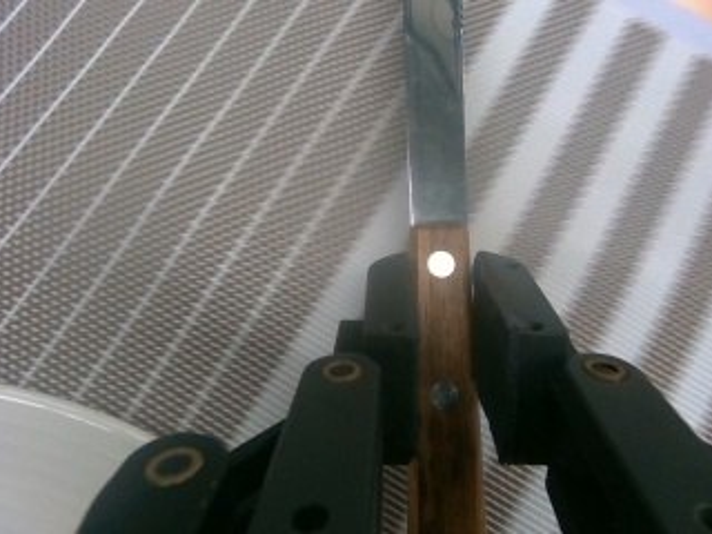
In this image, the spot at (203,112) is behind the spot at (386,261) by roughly 4.1 centimeters.
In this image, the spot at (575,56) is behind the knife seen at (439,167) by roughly 4.3 centimeters.
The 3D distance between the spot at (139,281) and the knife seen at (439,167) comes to 8.2 centimeters.
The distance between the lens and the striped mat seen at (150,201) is 13.3 centimeters.
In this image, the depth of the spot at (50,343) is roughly 12.6 centimeters.
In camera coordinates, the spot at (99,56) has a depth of 14.1 centimeters.
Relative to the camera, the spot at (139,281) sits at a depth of 12.8 centimeters.
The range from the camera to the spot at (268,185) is 13.2 centimeters.
